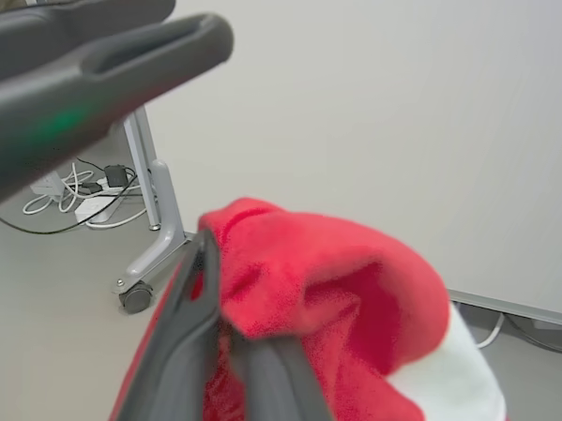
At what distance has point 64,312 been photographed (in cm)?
89.2

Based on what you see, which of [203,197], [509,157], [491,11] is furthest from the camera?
[203,197]

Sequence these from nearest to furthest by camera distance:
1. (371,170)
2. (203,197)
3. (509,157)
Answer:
(509,157), (371,170), (203,197)

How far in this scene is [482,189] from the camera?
2.090 ft

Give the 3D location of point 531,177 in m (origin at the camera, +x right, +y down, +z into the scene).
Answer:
(0.308, -0.040, 0.602)

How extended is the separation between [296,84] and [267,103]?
6.1 centimetres

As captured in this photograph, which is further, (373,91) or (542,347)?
(542,347)

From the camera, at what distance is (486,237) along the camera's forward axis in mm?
668

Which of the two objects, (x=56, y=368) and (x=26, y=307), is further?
(x=26, y=307)

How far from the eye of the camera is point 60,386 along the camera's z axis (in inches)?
28.58

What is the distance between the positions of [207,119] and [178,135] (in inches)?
3.22

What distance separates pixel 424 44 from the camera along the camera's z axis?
580 mm

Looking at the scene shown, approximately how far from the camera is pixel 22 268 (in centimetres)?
104.7

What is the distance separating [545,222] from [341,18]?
372mm

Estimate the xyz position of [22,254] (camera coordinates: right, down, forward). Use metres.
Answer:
(-0.665, 0.114, 1.111)

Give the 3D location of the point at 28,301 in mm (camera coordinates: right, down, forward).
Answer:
(-550, 199, 938)

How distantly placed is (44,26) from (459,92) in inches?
22.25

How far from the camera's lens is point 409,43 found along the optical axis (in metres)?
0.588

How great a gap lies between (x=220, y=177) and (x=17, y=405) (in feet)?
1.701

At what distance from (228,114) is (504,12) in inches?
16.20

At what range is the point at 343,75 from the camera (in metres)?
0.643

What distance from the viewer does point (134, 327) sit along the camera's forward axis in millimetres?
831

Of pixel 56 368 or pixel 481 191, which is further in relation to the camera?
pixel 56 368
